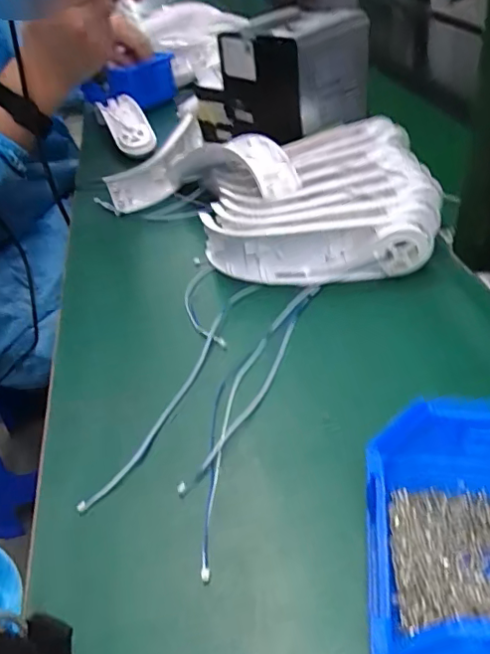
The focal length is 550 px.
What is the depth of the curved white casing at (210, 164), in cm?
57.5
